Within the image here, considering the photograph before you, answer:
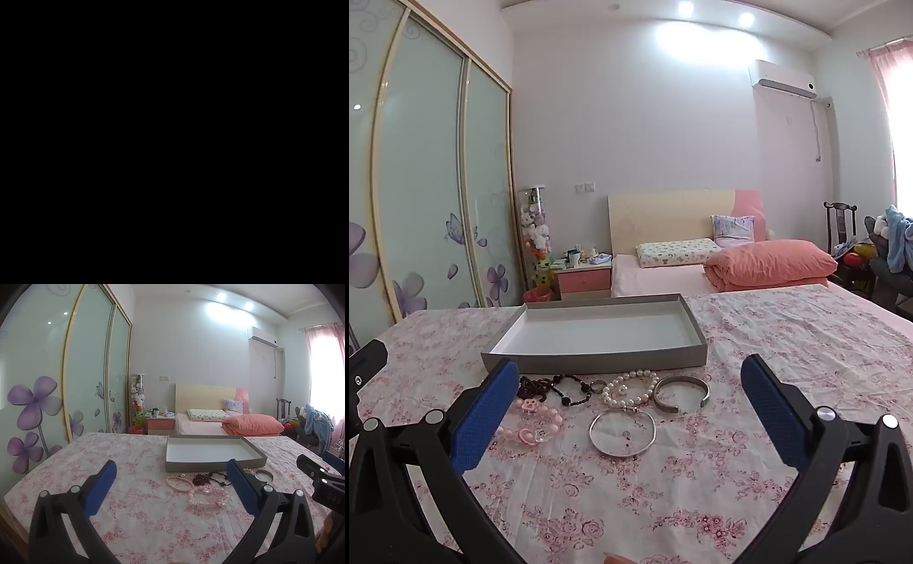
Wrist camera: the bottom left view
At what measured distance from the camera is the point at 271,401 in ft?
7.962

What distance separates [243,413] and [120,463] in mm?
2502

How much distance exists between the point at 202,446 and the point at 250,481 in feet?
1.411

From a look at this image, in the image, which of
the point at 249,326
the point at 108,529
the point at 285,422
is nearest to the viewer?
the point at 108,529

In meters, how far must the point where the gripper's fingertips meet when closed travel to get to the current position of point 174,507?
0.156

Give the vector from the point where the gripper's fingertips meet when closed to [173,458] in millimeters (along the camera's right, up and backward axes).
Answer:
(4, -71, -279)

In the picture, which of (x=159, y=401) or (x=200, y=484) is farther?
(x=159, y=401)

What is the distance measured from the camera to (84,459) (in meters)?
0.358

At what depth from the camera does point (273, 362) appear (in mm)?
2173

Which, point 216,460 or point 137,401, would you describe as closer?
point 216,460

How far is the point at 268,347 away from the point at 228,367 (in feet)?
4.475

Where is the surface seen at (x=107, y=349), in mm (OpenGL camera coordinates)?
(-797, 927, -1310)

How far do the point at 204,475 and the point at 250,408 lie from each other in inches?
106.90

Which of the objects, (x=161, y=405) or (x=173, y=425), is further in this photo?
(x=161, y=405)

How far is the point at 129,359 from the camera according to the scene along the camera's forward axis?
2.152m

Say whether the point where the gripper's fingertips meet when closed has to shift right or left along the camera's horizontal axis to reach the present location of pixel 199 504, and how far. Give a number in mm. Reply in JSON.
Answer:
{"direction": "right", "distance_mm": 55}

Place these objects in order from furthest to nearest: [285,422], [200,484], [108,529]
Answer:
[285,422] → [200,484] → [108,529]

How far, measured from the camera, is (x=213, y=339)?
81.76 inches

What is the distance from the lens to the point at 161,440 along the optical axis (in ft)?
1.794

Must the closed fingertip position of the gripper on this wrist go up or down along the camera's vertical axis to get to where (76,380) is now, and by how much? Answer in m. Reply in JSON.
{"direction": "up", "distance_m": 0.416}

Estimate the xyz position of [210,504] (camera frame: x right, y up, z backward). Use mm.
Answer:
(77, -160, -224)

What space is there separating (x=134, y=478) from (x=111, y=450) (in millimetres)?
190

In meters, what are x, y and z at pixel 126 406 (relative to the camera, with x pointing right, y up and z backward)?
(-0.817, 0.319, -2.280)

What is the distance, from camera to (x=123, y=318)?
155.3 centimetres

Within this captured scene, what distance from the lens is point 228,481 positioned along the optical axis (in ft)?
0.963

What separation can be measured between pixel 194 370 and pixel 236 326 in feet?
4.816

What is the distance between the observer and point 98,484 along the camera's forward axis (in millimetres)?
70
